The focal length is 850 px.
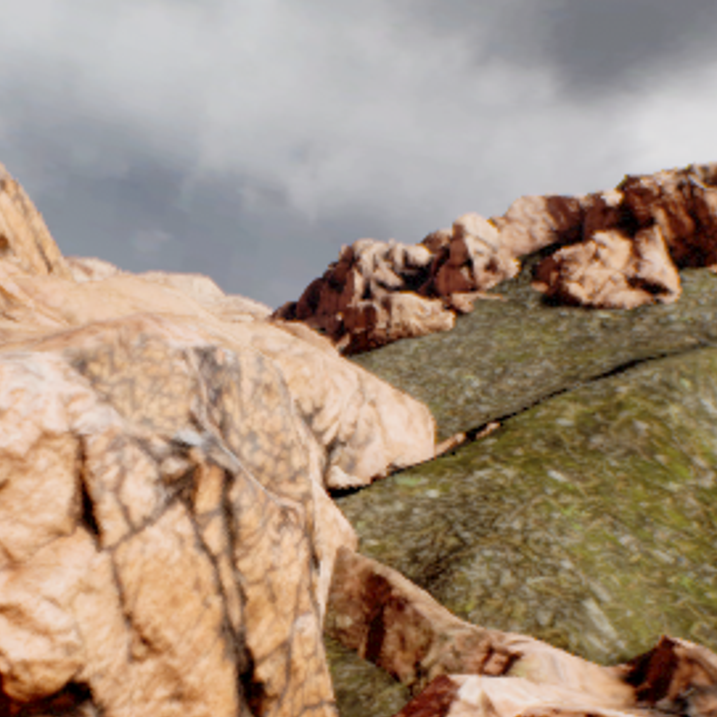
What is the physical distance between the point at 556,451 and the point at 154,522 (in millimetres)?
34078

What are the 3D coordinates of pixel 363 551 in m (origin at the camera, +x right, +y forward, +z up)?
(0.16, 42.77, -10.02)

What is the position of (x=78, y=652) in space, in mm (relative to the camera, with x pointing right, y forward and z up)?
(-7443, 20700, -7785)

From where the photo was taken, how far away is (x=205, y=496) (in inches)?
1000

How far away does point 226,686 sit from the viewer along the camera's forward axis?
26.0 m

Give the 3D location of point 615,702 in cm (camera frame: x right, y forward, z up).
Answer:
(932, 3114, -1278)

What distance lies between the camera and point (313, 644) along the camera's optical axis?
29.8 metres

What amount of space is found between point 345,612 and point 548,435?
22.6 m

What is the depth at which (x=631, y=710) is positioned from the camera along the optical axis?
97.3 ft

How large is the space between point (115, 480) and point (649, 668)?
71.2 feet

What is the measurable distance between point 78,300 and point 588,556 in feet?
92.9

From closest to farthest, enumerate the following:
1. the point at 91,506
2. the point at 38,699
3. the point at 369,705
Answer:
the point at 38,699 < the point at 91,506 < the point at 369,705

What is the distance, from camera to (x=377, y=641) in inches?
1360

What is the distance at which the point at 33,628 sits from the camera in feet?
65.4

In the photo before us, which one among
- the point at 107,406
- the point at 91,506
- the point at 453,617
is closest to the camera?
the point at 91,506

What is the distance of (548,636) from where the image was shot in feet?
116

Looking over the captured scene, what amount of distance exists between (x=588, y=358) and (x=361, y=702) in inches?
2091

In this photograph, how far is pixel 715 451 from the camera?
55449 mm

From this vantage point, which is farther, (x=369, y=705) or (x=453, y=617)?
(x=453, y=617)

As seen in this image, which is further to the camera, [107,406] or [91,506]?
[107,406]

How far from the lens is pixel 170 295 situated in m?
48.5

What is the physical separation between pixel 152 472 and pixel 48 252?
33022mm

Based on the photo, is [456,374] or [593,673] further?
[456,374]
